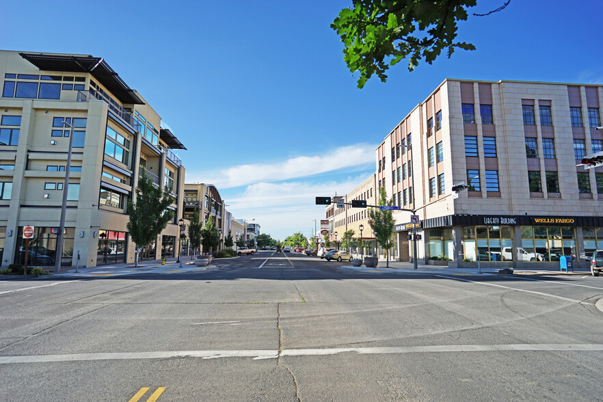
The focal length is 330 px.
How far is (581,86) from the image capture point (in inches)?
1287

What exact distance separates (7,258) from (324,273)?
80.6ft

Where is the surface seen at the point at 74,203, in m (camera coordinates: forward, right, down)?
(26.95, -18.44, 0.19)

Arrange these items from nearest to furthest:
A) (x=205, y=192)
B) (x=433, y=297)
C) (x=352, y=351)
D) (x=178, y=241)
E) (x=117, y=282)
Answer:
(x=352, y=351) < (x=433, y=297) < (x=117, y=282) < (x=178, y=241) < (x=205, y=192)

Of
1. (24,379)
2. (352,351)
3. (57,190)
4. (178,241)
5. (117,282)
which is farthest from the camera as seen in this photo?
(178,241)

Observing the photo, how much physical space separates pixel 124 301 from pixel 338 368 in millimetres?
8848

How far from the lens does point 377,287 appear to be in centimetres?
1544

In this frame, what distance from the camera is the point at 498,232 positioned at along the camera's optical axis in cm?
3048

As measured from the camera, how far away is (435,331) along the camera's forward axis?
285 inches

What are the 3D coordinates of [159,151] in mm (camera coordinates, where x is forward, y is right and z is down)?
(40781, -17465, -6102)

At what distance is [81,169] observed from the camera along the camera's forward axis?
27266 millimetres

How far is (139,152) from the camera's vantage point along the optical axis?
115 feet

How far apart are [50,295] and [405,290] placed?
14.0 meters

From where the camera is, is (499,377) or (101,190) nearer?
(499,377)

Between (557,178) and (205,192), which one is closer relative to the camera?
(557,178)

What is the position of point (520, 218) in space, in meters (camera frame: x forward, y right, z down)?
(29.95, 19.81, 1.58)

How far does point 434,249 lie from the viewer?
1391 inches

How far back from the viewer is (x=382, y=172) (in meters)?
50.3

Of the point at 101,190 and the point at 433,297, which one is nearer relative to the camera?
the point at 433,297

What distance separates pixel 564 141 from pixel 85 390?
3992cm

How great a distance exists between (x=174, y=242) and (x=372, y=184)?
1283 inches

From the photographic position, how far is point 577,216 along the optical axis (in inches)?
1204

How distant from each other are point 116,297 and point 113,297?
6.5 inches
